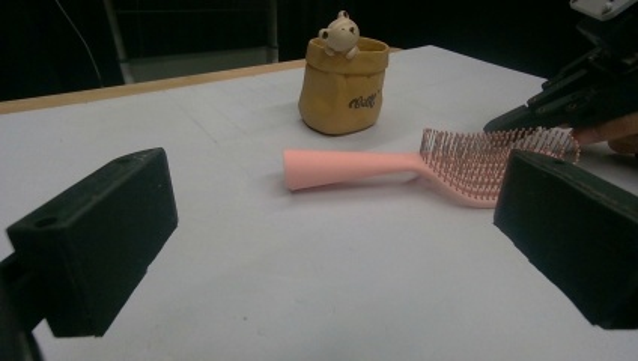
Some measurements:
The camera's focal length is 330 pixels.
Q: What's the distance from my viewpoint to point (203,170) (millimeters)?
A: Depth: 257 millimeters.
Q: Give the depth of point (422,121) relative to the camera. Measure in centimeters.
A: Depth: 36 centimeters.
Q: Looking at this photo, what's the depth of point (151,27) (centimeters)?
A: Looks like 148 centimeters.
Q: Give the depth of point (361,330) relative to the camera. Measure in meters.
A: Estimated at 0.16 meters.
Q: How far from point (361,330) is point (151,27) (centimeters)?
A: I get 172 centimeters.
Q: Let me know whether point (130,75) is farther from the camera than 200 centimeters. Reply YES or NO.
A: NO
